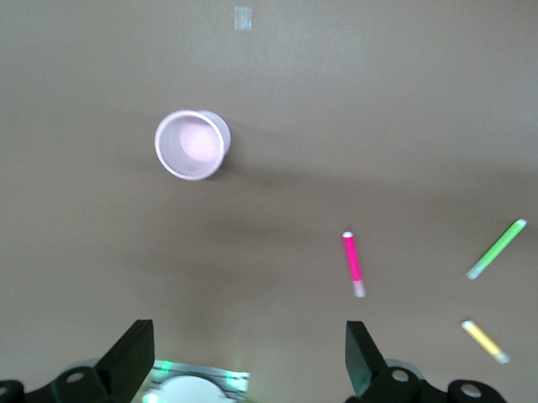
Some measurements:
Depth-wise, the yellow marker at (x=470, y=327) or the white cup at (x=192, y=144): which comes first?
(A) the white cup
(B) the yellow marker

(A)

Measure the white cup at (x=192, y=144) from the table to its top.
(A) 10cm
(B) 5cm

(A)

